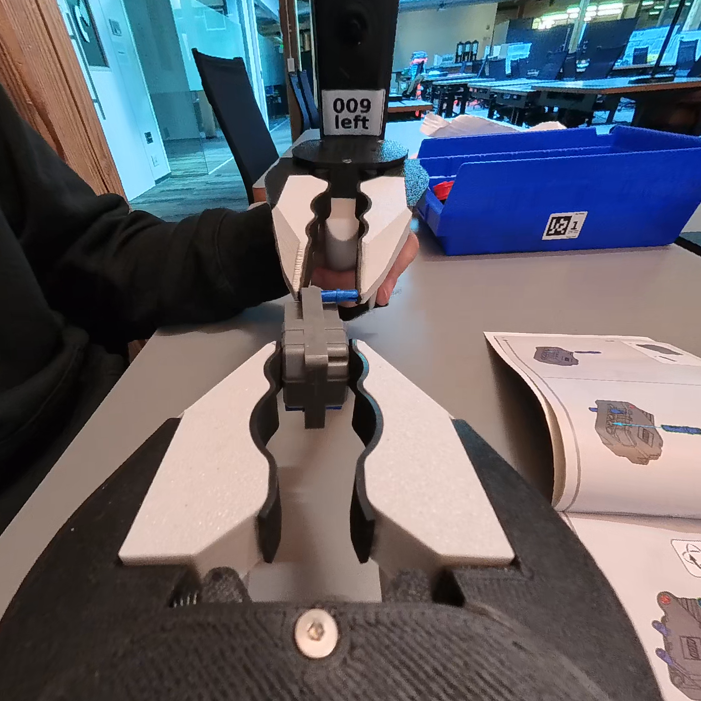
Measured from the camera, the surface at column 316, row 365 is 4.8 in away.
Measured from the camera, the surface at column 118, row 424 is 9.4 in away.
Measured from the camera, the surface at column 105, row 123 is 145.1 in away.
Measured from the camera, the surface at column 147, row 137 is 177.0 in away.
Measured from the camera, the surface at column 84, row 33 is 139.2 in away.
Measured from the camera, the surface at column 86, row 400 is 11.1 in away.
